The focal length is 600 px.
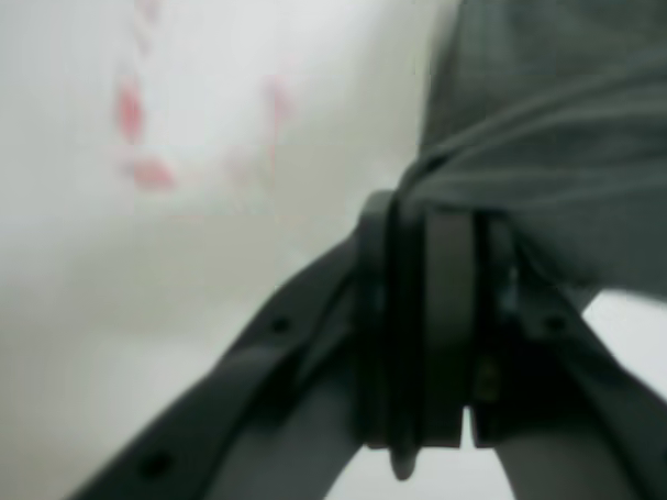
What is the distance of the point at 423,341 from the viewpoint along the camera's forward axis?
0.090 m

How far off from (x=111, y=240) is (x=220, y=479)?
23.9 cm

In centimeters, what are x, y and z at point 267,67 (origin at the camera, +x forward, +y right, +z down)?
(28.4, -2.9, -8.4)

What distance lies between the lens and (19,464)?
26.9 cm

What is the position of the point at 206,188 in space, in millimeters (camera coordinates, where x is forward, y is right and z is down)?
(277, -54, -27)

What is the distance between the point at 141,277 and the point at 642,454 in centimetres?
24.5

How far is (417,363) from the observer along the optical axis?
0.093 m

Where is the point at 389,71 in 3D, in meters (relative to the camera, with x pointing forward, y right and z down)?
(0.264, 0.026, -0.078)

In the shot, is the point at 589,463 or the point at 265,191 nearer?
the point at 589,463

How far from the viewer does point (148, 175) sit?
0.288m

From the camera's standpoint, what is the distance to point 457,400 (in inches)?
3.60

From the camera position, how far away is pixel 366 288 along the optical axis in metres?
0.092

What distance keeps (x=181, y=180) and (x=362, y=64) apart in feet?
0.314

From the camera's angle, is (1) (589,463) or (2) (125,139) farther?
(2) (125,139)

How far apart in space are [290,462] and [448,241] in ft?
0.130

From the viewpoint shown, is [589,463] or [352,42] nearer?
[589,463]

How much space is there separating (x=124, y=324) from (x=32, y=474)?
7.1cm

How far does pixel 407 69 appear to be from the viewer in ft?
0.858

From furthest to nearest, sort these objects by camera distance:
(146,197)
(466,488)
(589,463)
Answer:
(146,197) > (466,488) > (589,463)

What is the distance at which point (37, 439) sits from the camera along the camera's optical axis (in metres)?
0.270

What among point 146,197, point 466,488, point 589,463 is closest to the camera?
point 589,463

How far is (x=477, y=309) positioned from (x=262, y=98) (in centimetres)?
21.4

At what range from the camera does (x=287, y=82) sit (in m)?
0.279
